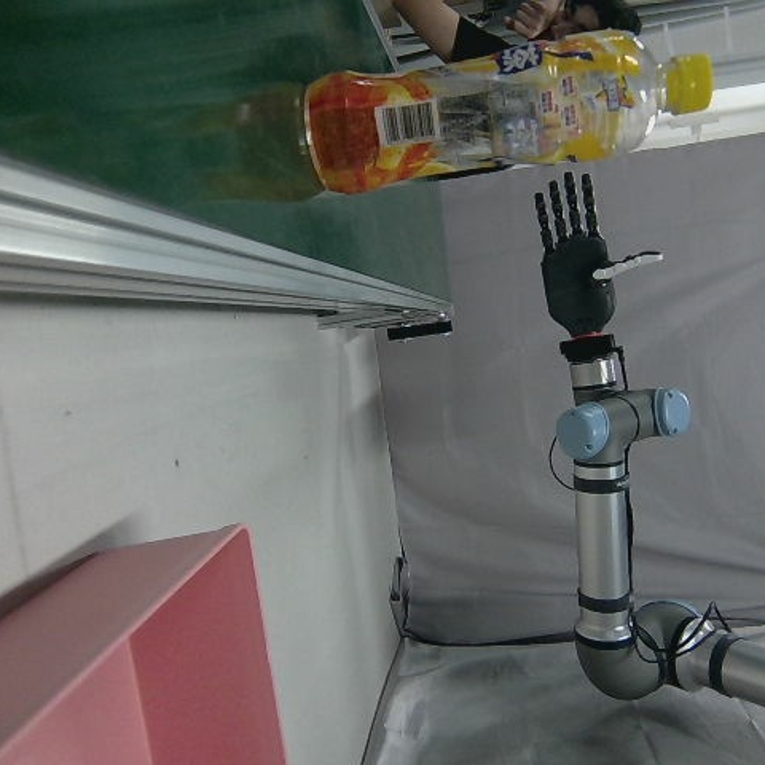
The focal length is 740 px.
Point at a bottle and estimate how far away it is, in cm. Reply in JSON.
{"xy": [490, 120], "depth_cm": 41.8}
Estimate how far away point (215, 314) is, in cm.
75.9
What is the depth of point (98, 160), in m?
0.190
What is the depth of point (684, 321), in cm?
151.8
